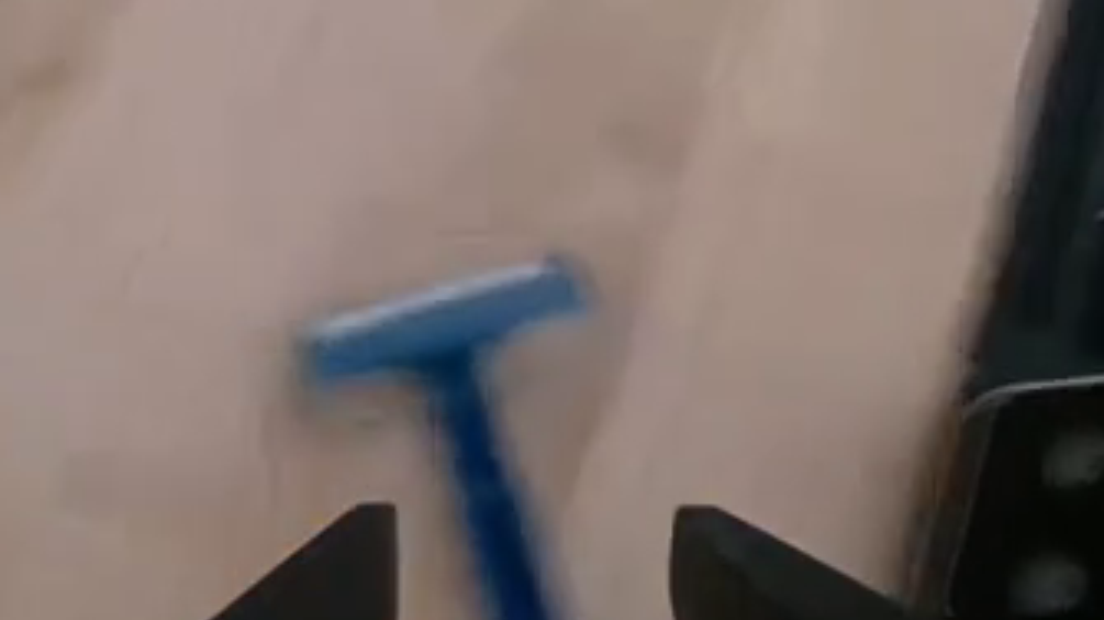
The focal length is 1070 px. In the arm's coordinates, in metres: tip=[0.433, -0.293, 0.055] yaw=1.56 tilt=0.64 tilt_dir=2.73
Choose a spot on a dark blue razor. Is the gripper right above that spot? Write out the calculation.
Dark blue razor: pixel (482, 486)
Spot straight below the gripper: (422, 584)
Offset right in the picture ≈ 0.008 m
Offset up in the picture ≈ 0.014 m
Picture right, in the arm's axes = (cos(yaw), sin(yaw)) = (cos(1.56), sin(1.56)) = (0.011, 1.000)
Picture up, in the arm's axes = (-sin(yaw), cos(yaw)) = (-1.000, 0.011)
Move = offset right × picture right + offset up × picture up = 0.008 × (0.011, 1.000) + 0.014 × (-1.000, 0.011) = (-0.014, 0.008) m
Target = tip + move = (0.433, -0.293) + (-0.014, 0.008) = (0.419, -0.285) m
Distance to move = √((-0.014)² + 0.008²) = 0.016 m
Lined up (within 0.02 m)? 0.016 < 0.02, so yes
